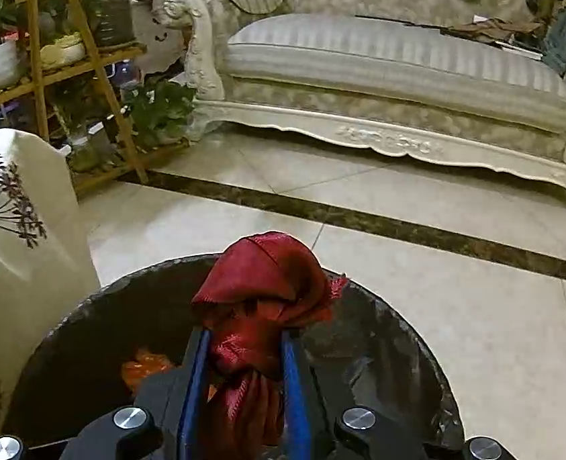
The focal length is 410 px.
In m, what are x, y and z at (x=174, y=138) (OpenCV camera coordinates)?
(-0.378, -0.325, 1.409)

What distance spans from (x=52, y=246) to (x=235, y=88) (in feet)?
4.315

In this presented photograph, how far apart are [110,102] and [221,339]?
4.286 feet

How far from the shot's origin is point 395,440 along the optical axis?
2.75 inches

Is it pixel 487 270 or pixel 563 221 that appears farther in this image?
pixel 563 221

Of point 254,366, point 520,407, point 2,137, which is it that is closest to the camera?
point 254,366

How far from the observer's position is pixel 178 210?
51.49 inches

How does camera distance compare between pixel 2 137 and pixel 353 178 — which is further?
pixel 353 178

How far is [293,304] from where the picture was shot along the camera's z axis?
11.6 cm

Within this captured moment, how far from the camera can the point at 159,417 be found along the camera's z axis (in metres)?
0.078

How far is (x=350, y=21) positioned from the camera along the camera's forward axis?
56.93 inches

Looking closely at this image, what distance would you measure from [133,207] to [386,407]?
1226mm

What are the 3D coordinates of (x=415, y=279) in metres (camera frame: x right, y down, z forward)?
(0.358, 0.130, 1.076)

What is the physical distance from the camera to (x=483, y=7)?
4.904 ft

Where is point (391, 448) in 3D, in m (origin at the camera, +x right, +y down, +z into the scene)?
(0.021, 0.040, 0.068)

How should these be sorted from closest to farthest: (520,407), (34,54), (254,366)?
(254,366) < (520,407) < (34,54)

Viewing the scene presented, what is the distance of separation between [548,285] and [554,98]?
593 mm

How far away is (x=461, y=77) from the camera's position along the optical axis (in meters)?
1.180

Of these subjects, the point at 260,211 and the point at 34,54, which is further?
the point at 260,211

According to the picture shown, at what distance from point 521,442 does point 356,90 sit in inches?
45.64

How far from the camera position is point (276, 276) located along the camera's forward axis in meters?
0.114

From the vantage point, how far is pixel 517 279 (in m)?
1.060

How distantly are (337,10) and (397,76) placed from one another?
27.78 inches
